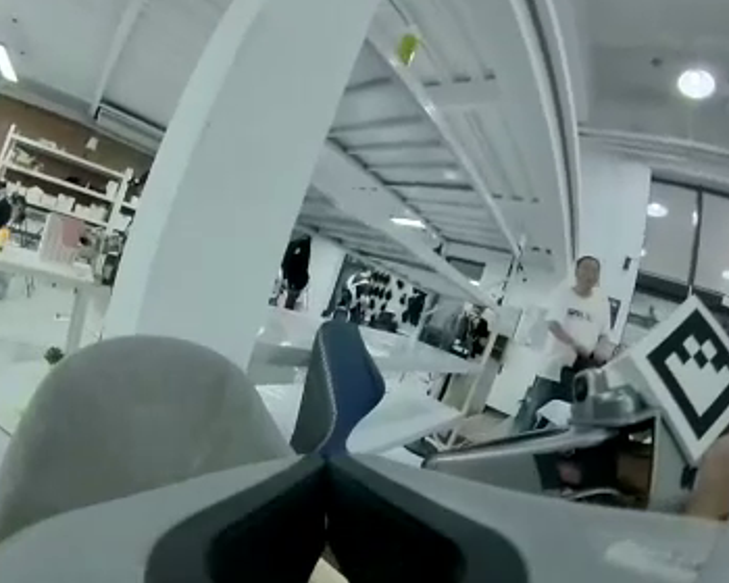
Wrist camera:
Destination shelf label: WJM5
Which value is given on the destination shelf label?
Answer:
The destination shelf label gives the value WJM5.
For the white pillar @ 275,86 and point 419,407, which is farther from the camera? Reply in plain English.
Answer:
point 419,407
So how far away from us is point 517,313 in this picture? Reply in plain English.
Answer:
Its depth is about 4.75 metres.
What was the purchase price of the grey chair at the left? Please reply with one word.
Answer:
Unknown
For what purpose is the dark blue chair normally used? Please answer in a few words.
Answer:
Sitting on.
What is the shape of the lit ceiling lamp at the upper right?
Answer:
The lit ceiling lamp at the upper right is round.
